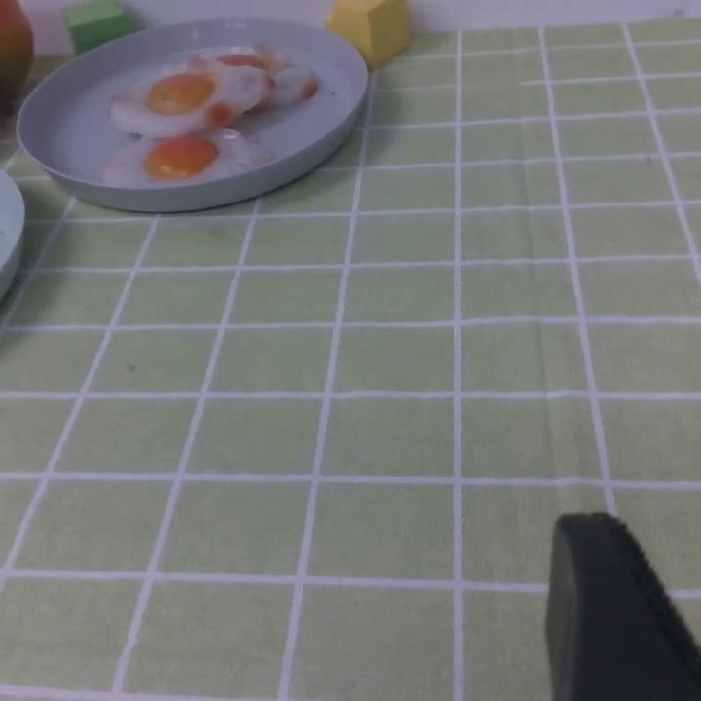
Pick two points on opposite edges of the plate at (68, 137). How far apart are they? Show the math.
Physical size ≈ 18.3 cm
Edge pixels: (20, 140), (365, 92)
Apparent size = √((365 − 20)² + (140 − 92)²) = 348 px
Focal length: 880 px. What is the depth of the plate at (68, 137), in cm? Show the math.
Distance = focal length × physical size / apparent size = 880 × 18.3 / 348 = 46.3 cm
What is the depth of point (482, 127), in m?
0.454
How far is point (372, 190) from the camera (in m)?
0.424
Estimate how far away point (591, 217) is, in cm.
38.9
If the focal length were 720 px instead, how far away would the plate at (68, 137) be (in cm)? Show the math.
Distance = focal length × physical size / apparent size = 720 × 18.3 / 348 = 37.9 cm
